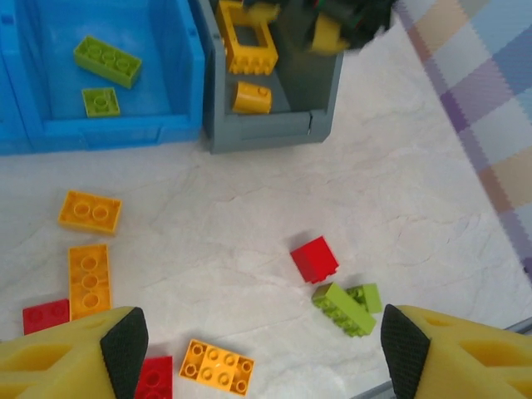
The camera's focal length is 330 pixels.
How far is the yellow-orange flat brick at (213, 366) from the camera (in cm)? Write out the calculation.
Actual size ≈ 6.3 cm
Opposite edges: (184, 357), (250, 379)
Size in the image = √((250 − 184)² + (379 − 357)²) = 70 px
Distance = focal length × actual size / size in the image = 330 × 6.3 / 70 = 29.7 cm
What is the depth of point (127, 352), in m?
0.08
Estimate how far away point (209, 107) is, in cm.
33.1
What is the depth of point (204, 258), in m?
0.34
